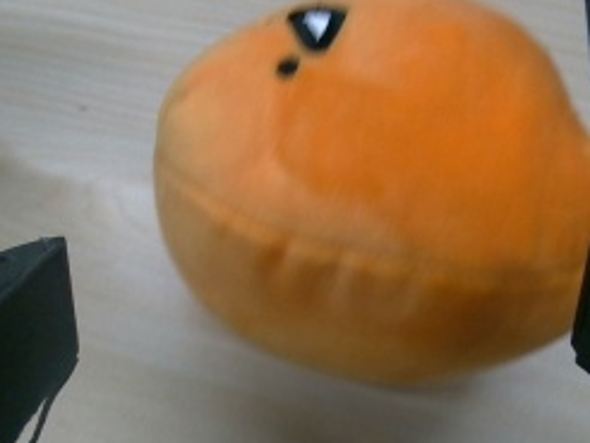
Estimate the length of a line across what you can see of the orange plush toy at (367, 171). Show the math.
True size ≈ 11.3 cm
Opposite edges: (226, 39), (548, 340)
Size in the image = √((548 − 226)² + (340 − 39)²) = 441 px
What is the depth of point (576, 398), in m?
0.193
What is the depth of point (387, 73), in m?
0.122
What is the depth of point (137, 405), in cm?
18.5
